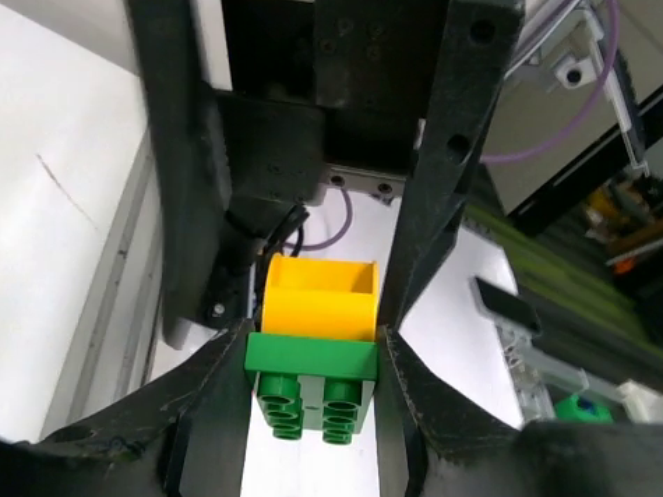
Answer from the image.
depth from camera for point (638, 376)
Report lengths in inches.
135.2in
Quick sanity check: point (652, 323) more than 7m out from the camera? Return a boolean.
false
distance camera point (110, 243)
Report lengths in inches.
20.7in
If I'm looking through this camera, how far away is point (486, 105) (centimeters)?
16.1cm
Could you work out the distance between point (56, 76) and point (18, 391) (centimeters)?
38.4cm
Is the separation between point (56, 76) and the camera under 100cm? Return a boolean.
true
